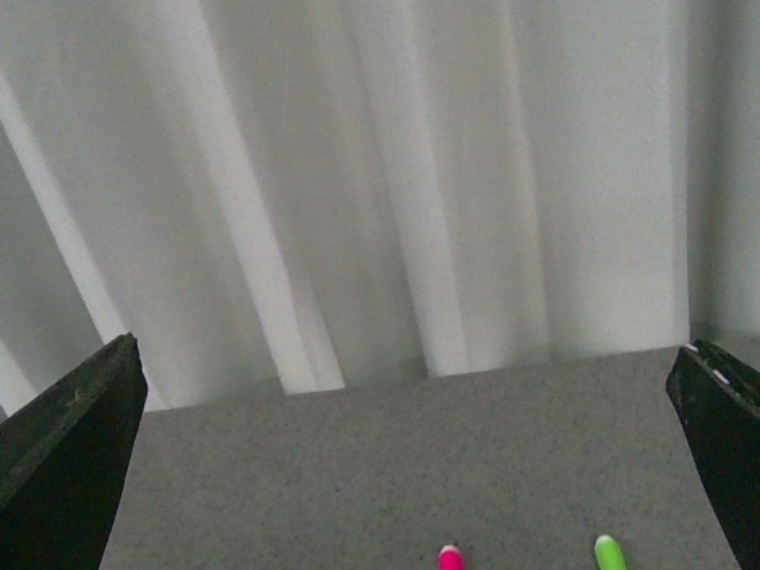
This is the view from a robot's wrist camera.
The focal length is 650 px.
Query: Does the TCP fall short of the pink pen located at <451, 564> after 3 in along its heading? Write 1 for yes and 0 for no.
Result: 1
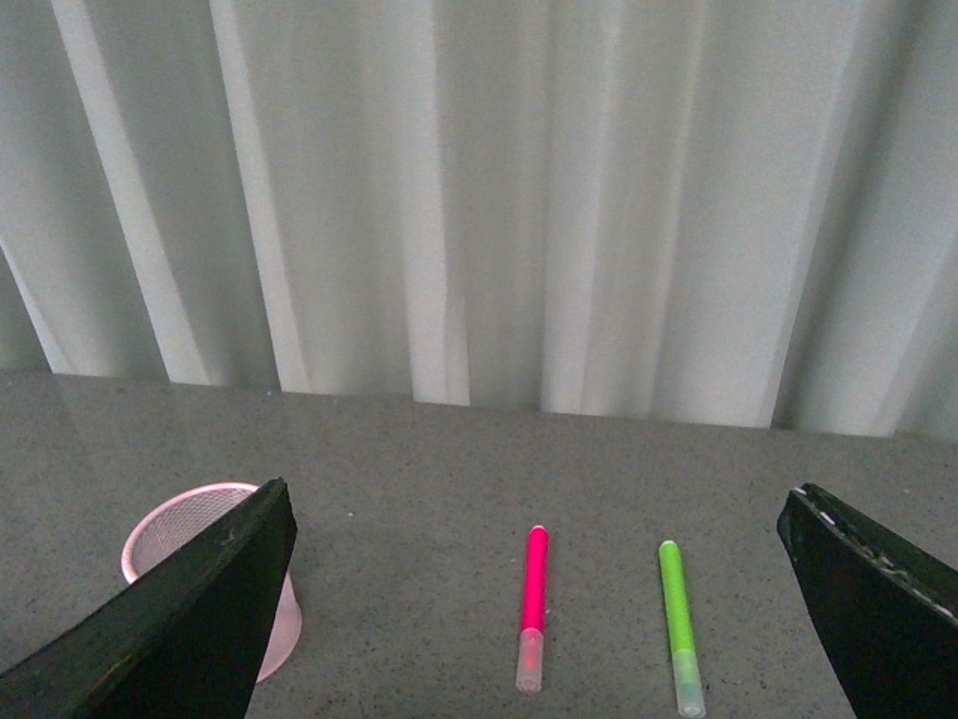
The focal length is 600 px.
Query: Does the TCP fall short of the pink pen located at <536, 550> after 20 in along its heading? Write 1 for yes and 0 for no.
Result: 0
